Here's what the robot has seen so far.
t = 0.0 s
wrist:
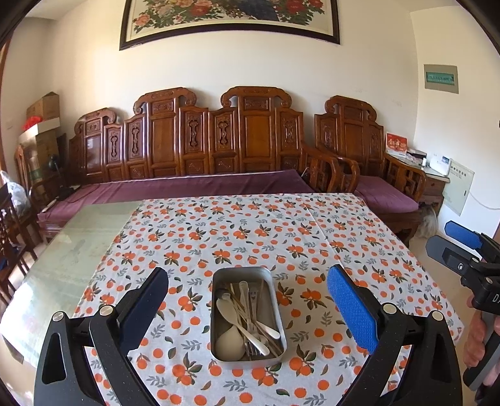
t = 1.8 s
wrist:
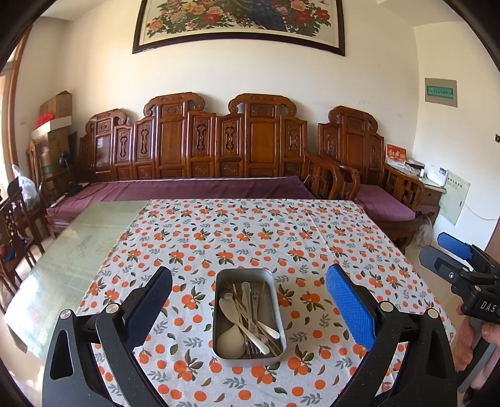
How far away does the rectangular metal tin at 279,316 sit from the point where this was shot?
The rectangular metal tin at 279,316 lies at roughly 31 cm from the camera.

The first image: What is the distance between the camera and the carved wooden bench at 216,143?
Seen from the camera, the carved wooden bench at 216,143 lies at a depth of 138 cm.

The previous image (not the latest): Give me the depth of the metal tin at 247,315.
The z-distance from the camera to the metal tin at 247,315 is 33 cm.

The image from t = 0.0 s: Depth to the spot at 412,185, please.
The spot at 412,185 has a depth from the camera of 112 cm.

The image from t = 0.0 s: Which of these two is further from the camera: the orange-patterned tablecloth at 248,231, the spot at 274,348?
For the orange-patterned tablecloth at 248,231 versus the spot at 274,348, the deeper object is the orange-patterned tablecloth at 248,231.

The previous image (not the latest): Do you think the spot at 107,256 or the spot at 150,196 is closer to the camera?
Of the two, the spot at 107,256 and the spot at 150,196, the one nearest the camera is the spot at 107,256.

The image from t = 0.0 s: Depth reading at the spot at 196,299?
The camera is separated from the spot at 196,299 by 39 cm.

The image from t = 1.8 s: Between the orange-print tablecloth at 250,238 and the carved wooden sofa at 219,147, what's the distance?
The distance separating the orange-print tablecloth at 250,238 and the carved wooden sofa at 219,147 is roughly 98 cm.

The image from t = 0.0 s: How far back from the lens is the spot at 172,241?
The estimated depth of the spot at 172,241 from the camera is 56 cm.

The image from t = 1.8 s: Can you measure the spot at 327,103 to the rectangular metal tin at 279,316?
The spot at 327,103 and the rectangular metal tin at 279,316 sit about 158 cm from each other.

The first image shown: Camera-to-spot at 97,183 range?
The camera is separated from the spot at 97,183 by 133 cm.

